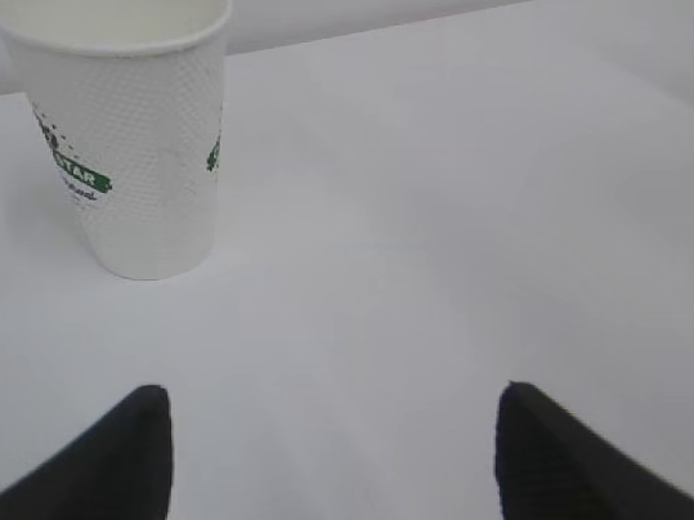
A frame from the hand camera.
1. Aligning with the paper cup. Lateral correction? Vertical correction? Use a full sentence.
Pointing the fingers straight at the paper cup calls for a shift of 7 centimeters to the left and 6 centimeters up.
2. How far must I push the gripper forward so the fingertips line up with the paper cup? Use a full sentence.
Ignoring sideways offset, the paper cup is ahead of the fingertips along the gripper's pointing direction by 11 centimeters.
